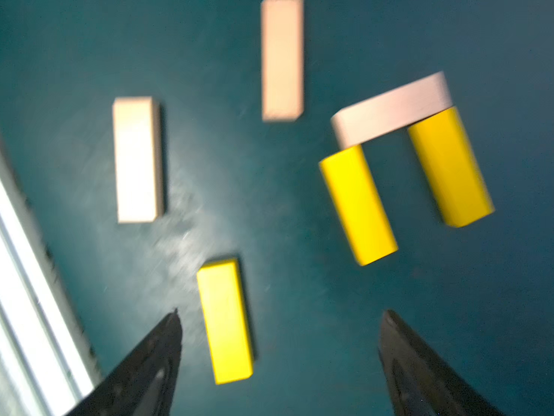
The tan bar at (282, 6) lies ahead of the gripper tips, along the gripper axis, by 190 millimeters.
The alignment correction needed for the tan bar at (282, 6) in the gripper frame is 4 millimeters right and 125 millimeters up.
The remaining forward travel before the fingers are even with the yellow bar at (219, 282) is 93 millimeters.
Depth-wise, along the approach, the yellow block at (344, 168) lies in front of the fingers by 136 millimeters.
